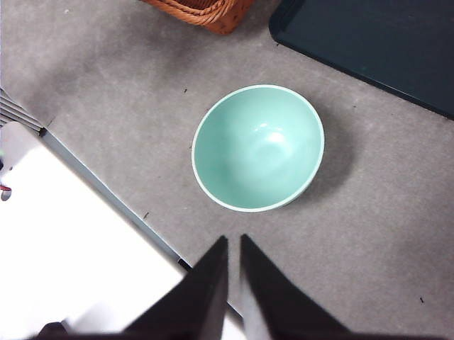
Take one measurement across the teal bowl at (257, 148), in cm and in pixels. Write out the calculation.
Real size ≈ 12.4 cm
Edge pixels: (191, 148), (323, 148)
Apparent size = 323 - 191 = 132 px
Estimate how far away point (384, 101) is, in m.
0.31
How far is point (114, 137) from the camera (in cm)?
40.8
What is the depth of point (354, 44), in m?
0.33
